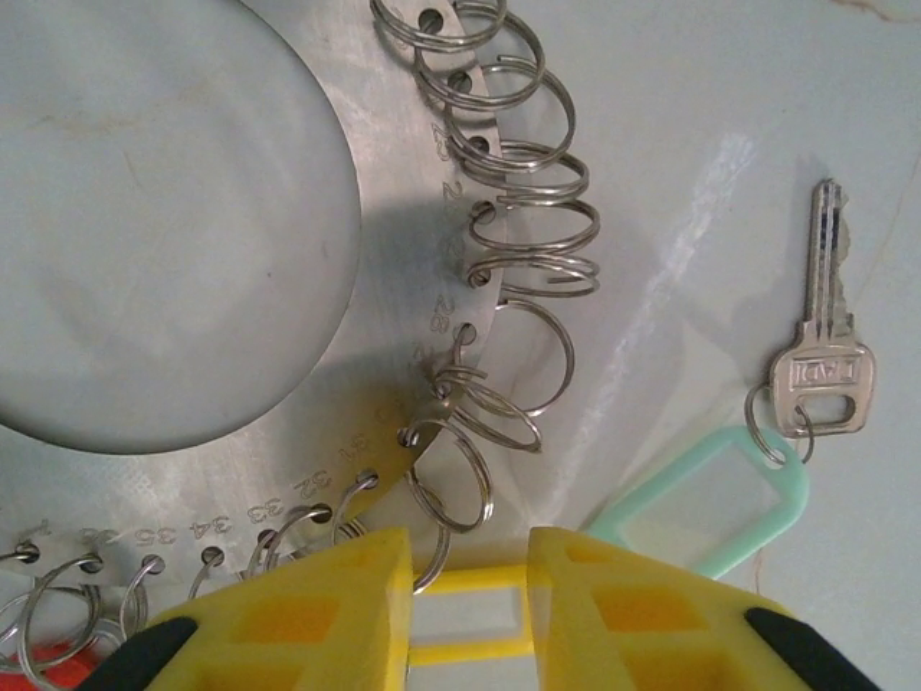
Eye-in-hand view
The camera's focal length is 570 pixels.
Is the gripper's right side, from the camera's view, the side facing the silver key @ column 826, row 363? Yes.
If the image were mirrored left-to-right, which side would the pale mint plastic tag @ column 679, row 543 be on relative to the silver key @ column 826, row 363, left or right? Right.
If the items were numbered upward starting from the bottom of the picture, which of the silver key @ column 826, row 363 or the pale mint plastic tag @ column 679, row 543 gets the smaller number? The pale mint plastic tag.
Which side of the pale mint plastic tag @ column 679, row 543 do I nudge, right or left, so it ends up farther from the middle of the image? Left.
